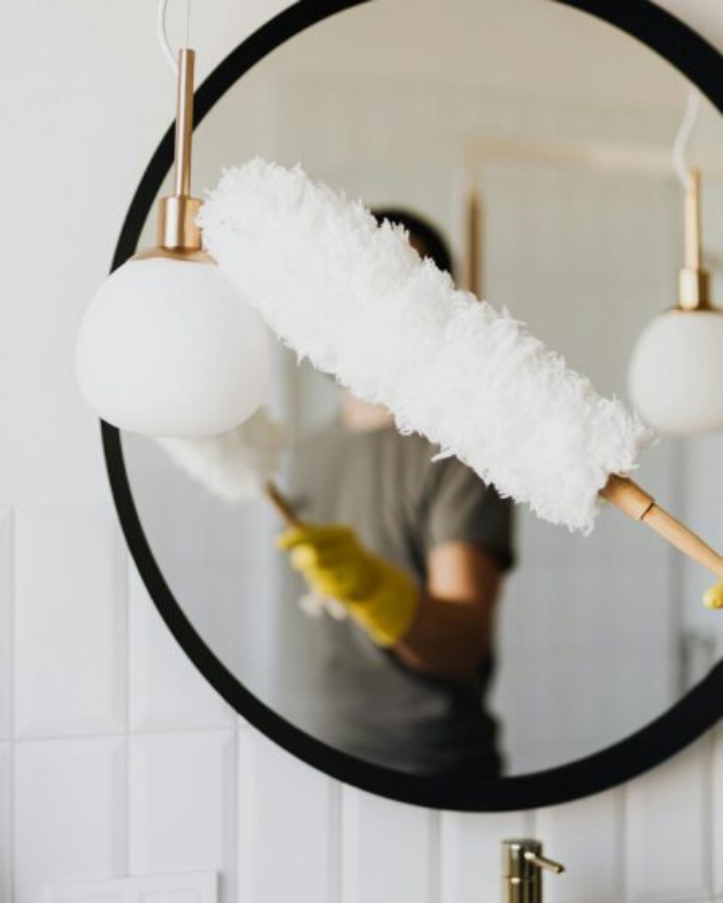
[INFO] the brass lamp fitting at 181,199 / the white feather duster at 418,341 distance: 0.22 metres.
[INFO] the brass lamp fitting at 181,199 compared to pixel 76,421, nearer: The brass lamp fitting at 181,199.
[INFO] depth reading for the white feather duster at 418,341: 1.45 metres.
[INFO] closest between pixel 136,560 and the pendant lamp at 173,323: The pendant lamp at 173,323.
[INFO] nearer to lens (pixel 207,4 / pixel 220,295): Pixel 220,295.
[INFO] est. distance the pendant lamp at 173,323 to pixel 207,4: 0.47 metres.
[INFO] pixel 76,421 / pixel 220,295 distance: 0.35 metres.
